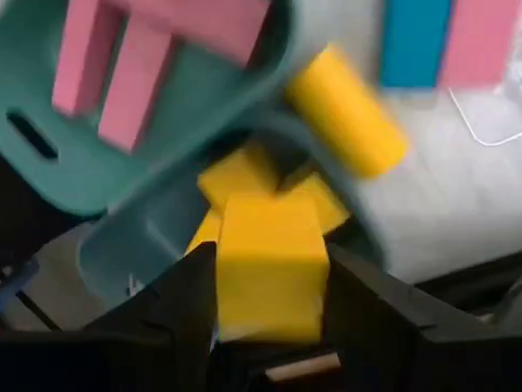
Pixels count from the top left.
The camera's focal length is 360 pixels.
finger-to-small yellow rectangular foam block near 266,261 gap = 2.2 cm
